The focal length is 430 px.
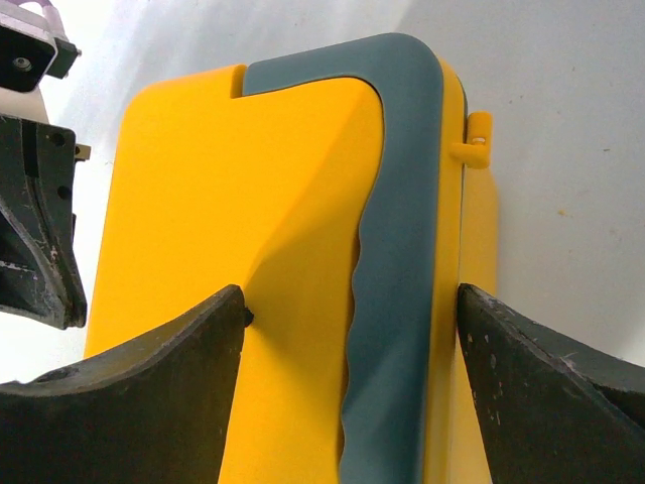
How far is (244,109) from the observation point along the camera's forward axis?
0.16 m

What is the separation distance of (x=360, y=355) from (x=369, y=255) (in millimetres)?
30

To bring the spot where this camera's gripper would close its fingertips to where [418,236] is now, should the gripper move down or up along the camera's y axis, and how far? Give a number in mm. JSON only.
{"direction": "up", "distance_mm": 19}

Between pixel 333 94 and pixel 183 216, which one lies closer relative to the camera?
pixel 333 94

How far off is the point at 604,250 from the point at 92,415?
0.25 m

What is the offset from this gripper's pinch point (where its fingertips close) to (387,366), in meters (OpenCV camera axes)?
(0.009, 0.019, -0.023)

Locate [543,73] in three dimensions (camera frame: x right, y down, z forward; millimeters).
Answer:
(137, -104, 258)

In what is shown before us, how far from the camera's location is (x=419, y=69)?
135 mm

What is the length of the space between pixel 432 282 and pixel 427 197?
0.03 m

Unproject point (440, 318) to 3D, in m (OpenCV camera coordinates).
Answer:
(0.035, 0.023, 0.126)

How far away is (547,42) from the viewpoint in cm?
25.9

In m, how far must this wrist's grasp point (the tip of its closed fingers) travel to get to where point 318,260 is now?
0.02

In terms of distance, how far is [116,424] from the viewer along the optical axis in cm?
7.0

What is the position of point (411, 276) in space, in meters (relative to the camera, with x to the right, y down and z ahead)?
(0.026, 0.010, 0.126)

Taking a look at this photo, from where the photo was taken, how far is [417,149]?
0.13 meters

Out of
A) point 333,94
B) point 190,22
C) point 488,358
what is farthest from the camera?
point 190,22

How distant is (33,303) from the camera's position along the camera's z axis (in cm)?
22.5

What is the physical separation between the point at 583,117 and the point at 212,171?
213mm

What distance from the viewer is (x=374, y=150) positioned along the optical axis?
137 millimetres

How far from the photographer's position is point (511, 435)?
98 millimetres

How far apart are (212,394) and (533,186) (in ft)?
0.72

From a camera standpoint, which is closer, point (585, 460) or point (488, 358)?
point (585, 460)

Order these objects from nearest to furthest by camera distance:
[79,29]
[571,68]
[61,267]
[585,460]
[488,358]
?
[585,460], [488,358], [61,267], [571,68], [79,29]

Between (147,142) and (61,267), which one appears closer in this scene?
(147,142)

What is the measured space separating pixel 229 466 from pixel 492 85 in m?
0.26

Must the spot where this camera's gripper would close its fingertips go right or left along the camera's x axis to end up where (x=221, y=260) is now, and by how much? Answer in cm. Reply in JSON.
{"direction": "left", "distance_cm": 4.7}

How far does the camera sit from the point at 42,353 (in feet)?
1.50
